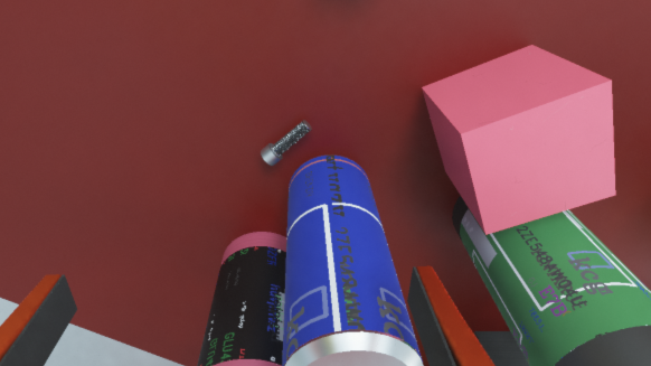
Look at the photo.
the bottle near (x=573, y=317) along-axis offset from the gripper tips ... 2 cm
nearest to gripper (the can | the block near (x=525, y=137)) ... The can
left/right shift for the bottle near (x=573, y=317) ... Right: 14 cm
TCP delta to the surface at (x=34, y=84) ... Left: 13 cm / up: 3 cm / forward: 13 cm
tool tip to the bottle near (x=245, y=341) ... 9 cm
